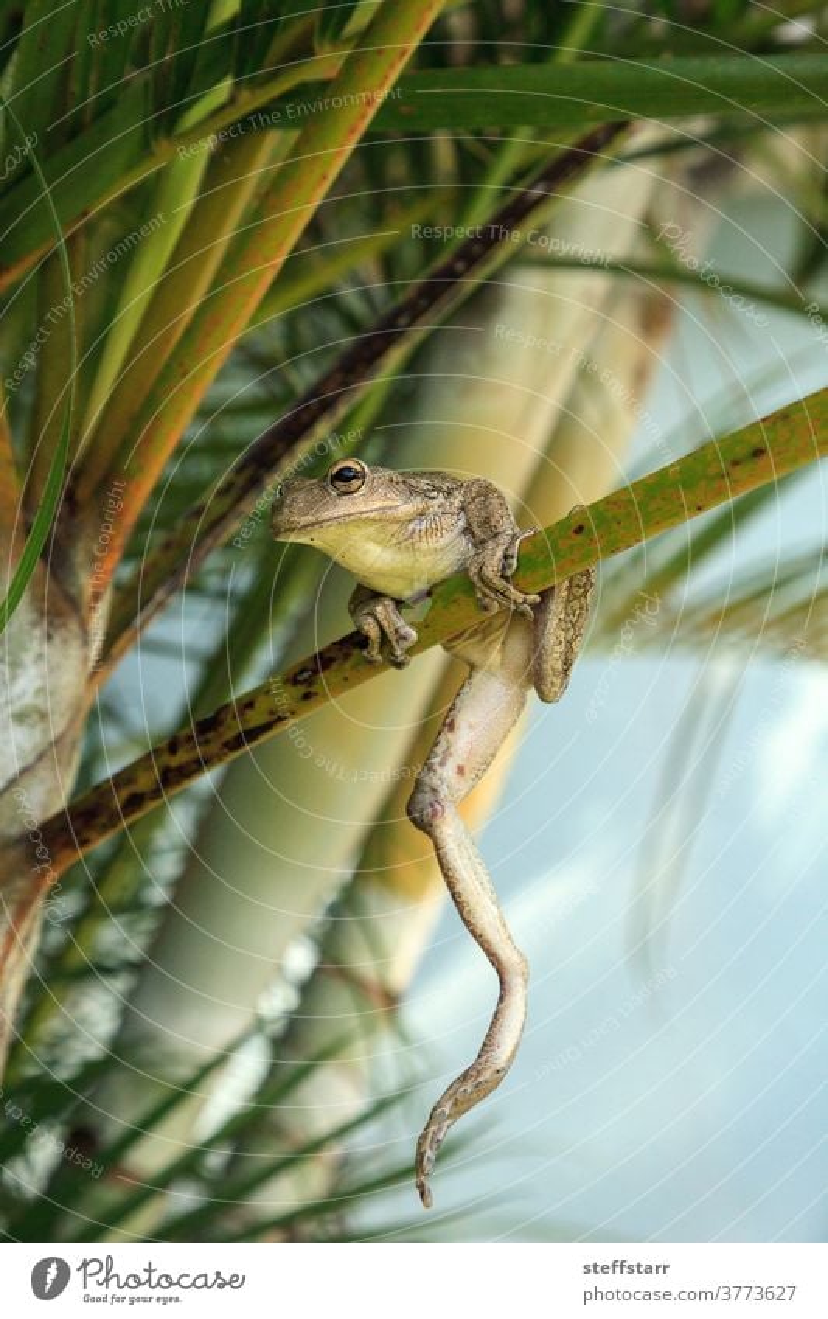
The tree frog at [479, 713]: how wide?
a: 64 millimetres
b: 31 millimetres
Answer:
b
Okay, and how long is the tree frog at [479, 713]?
a: 57 millimetres
b: 110 millimetres
Answer:
b
what is distance of the tree frog at [479, 713] to the camera
a: 627 millimetres
b: 360 millimetres
Answer:
b
